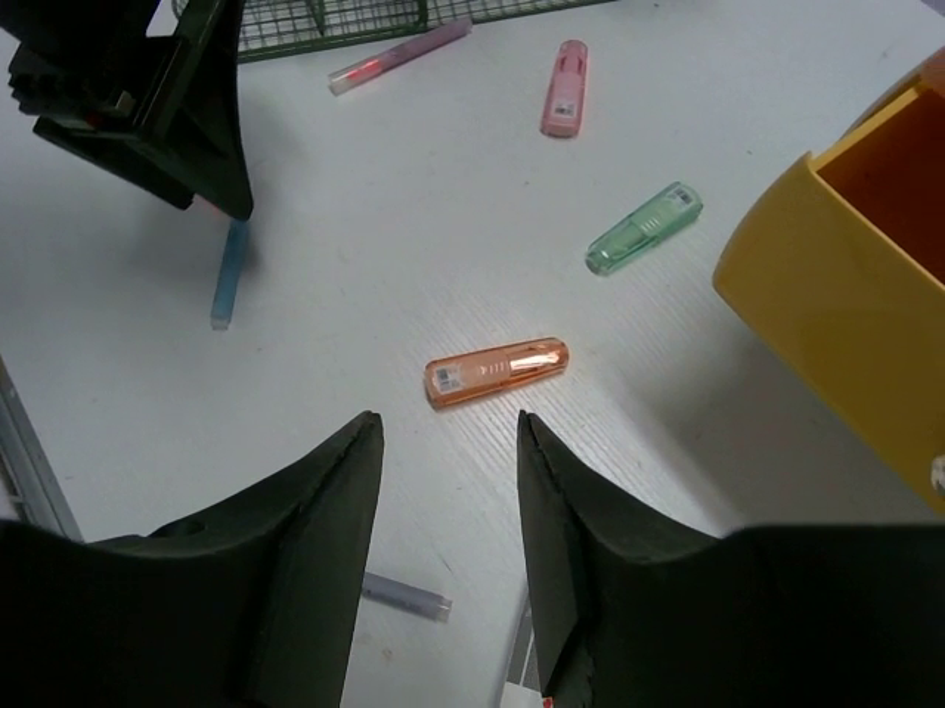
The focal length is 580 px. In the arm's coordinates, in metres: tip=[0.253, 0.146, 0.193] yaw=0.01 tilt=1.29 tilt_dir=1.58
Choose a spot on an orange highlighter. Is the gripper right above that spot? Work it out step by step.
Orange highlighter: pixel (454, 379)
Where the gripper would land: (464, 522)
Offset right in the picture ≈ -0.006 m
Offset up in the picture ≈ 0.077 m
Picture right, in the arm's axes = (cos(yaw), sin(yaw)) = (cos(0.01), sin(0.01)) = (1.000, 0.010)
Picture up, in the arm's axes = (-sin(yaw), cos(yaw)) = (-0.010, 1.000)
Move = offset right · picture right + offset up · picture up = -0.006 · (1.000, 0.010) + 0.077 · (-0.010, 1.000) = (-0.007, 0.077) m
Target = tip + move = (0.253, 0.146) + (-0.007, 0.077) = (0.246, 0.223) m
Distance to move = √((-0.007)² + 0.077²) = 0.077 m
Lined up (within 0.02 m)? 0.077 ≥ 0.02, so no
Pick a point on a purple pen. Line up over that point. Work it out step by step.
Purple pen: pixel (399, 55)
Where the gripper would land: (464, 522)
Offset right in the picture ≈ -0.053 m
Offset up in the picture ≈ 0.337 m
Picture right, in the arm's axes = (cos(yaw), sin(yaw)) = (cos(0.01), sin(0.01)) = (1.000, 0.010)
Picture up, in the arm's axes = (-sin(yaw), cos(yaw)) = (-0.010, 1.000)
Move = offset right · picture right + offset up · picture up = -0.053 · (1.000, 0.010) + 0.337 · (-0.010, 1.000) = (-0.056, 0.336) m
Target = tip + move = (0.253, 0.146) + (-0.056, 0.336) = (0.197, 0.482) m
Distance to move = √((-0.056)² + 0.336²) = 0.341 m
Lined up before moving (within 0.02 m)? 0.341 ≥ 0.02, so no
